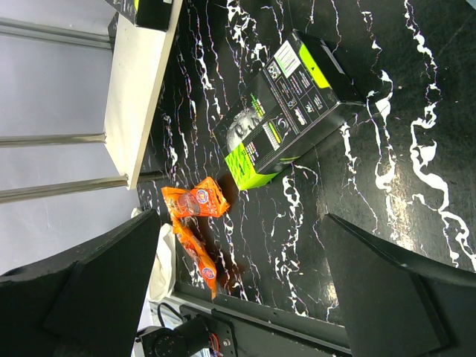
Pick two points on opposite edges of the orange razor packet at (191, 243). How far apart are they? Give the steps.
Actual span ~ 15.2 cm
Endpoints: (178, 220), (216, 287)
Span in pixels = sqrt((216 - 178)**2 + (287 - 220)**2) = 77 px
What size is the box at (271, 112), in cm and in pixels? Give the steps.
Actual span ~ 18.5 cm
Endpoints: (221, 152), (337, 62)
Span in pixels = sqrt((337 - 221)**2 + (152 - 62)**2) = 147 px
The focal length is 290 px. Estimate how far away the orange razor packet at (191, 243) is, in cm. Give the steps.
Distance = focal length * actual span / span in pixels = 290 * 15.2 / 77 = 57.2 cm
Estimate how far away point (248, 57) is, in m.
0.425
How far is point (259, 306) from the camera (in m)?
0.499
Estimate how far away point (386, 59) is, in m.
0.287
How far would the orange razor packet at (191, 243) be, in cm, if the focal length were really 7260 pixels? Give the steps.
Distance = focal length * actual span / span in pixels = 7260 * 15.2 / 77 = 1433.1 cm
